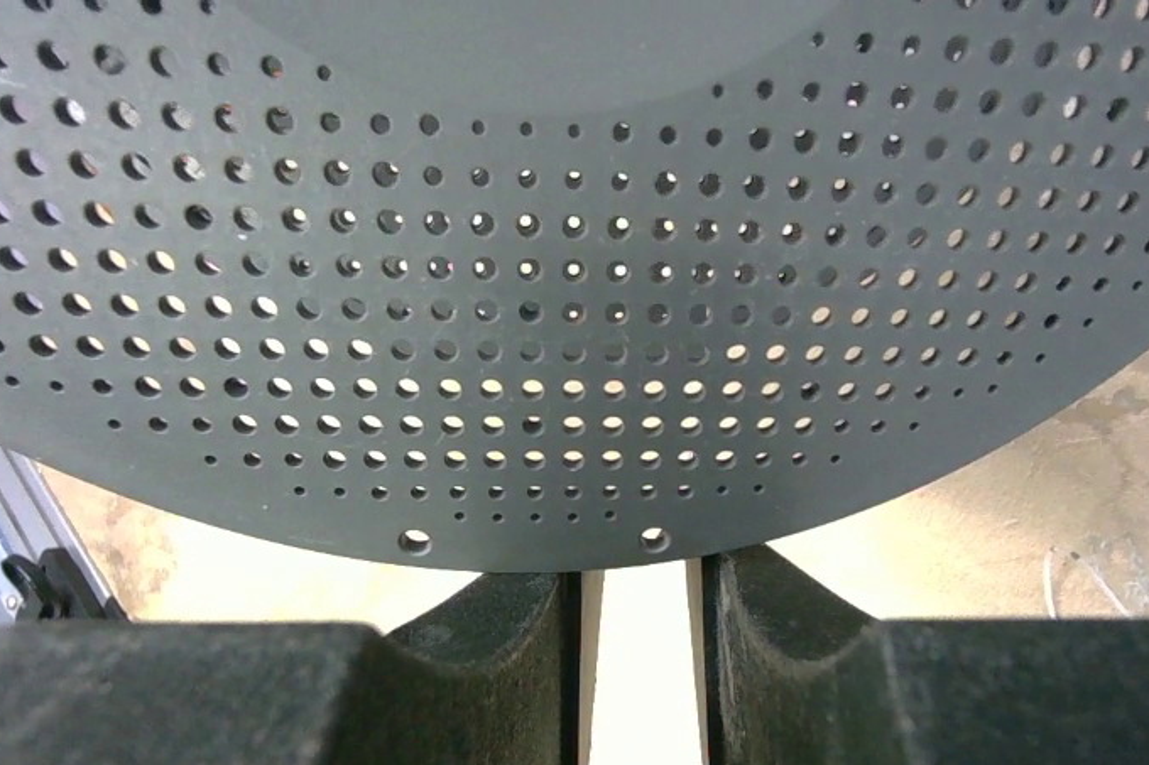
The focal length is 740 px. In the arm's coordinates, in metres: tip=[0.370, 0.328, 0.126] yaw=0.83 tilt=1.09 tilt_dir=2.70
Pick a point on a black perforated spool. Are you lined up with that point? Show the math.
Black perforated spool: at (534, 282)
Going straight down, the gripper lands at: (642, 492)
Error right in the image ≈ 0.032 m (as if seen from straight overhead; perspective puts the point's pixel left of the landing spot)
Error up in the image ≈ 0.020 m
Image right, in the arm's axes = (cos(yaw), sin(yaw)) = (cos(0.83), sin(0.83)) = (0.675, 0.738)
Image up, in the arm's axes = (-sin(yaw), cos(yaw)) = (-0.738, 0.675)
Move = error right · image right + error up · image up = 0.032 · (0.675, 0.738) + 0.020 · (-0.738, 0.675) = (0.007, 0.037) m
Target = tip + move = (0.370, 0.328) + (0.007, 0.037) = (0.377, 0.365) m
Length of the move = √(0.007² + 0.037²) = 0.038 m
Lined up (within 0.02 m)? 0.038 ≥ 0.02, so no
